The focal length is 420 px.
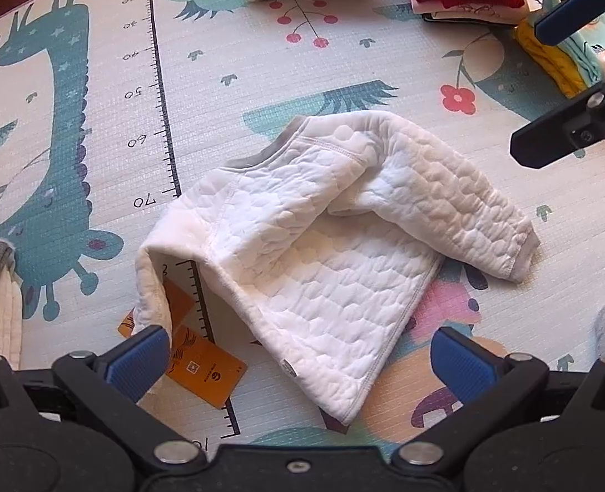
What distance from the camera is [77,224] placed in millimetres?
452

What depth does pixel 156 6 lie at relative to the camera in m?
0.624

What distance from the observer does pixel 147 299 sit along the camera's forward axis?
33.9 cm

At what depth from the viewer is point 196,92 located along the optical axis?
527 millimetres

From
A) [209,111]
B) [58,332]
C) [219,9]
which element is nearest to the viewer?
[58,332]

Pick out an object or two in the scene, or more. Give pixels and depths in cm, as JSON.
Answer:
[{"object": "orange tag", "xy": [202, 366], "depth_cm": 39.7}, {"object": "play mat", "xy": [241, 60], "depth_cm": 55.5}]

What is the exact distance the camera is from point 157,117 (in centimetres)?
51.1

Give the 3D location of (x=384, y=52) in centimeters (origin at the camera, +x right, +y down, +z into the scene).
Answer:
(12.2, -28.6, 55.8)

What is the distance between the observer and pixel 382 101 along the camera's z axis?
52.0 centimetres

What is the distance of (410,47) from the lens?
563 millimetres

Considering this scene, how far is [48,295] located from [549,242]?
0.598 meters

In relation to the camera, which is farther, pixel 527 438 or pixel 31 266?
pixel 31 266

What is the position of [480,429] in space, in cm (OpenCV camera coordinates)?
(3.3, 3.4, 6.6)

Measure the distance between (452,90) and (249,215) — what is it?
1.120 feet

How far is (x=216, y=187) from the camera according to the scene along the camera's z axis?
45.3 cm

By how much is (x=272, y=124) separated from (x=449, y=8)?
342mm

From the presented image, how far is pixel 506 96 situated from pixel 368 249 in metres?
0.331

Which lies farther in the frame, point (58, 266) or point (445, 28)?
point (445, 28)
